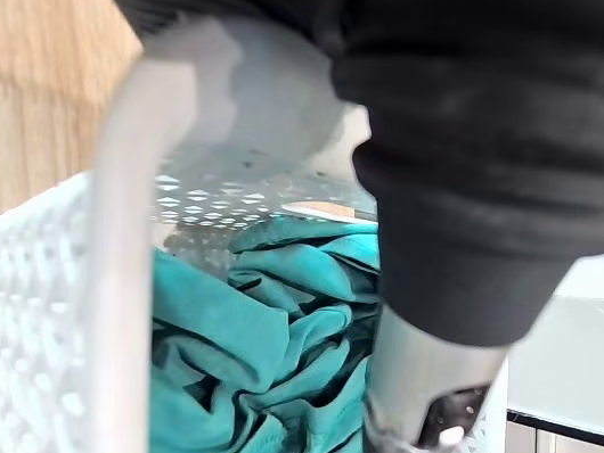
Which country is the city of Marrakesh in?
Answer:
Morocco
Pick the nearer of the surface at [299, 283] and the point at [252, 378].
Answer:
The point at [252, 378] is closest.
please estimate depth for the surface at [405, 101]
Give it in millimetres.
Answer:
48 mm, roughly.
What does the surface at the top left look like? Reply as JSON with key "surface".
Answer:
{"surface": "light brown wood grain"}
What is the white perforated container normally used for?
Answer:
Holding laundry or other items
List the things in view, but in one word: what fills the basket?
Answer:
Fabric
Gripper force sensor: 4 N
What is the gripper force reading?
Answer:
4 N
